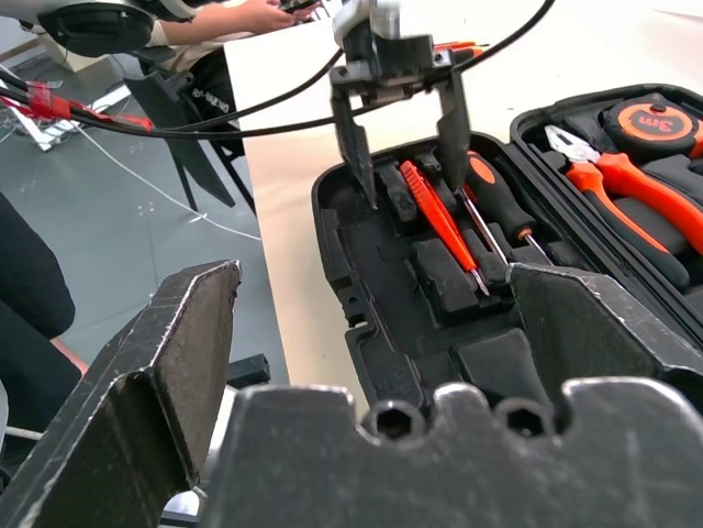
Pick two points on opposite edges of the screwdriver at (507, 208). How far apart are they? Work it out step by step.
Physical span ≈ 1.8 cm
Opposite edges: (495, 220), (516, 200)
Span in pixels = √((516 - 495)² + (220 - 200)²) = 29 px
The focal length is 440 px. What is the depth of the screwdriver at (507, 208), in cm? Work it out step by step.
Distance = focal length · physical span / span in pixels = 440 · 1.8 / 29 = 27.3 cm
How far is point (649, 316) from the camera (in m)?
0.07
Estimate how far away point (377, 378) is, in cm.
20.5
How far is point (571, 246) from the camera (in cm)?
24.2
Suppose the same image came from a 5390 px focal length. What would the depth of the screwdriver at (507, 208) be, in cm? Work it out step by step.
Distance = focal length · physical span / span in pixels = 5390 · 1.8 / 29 = 334.6 cm
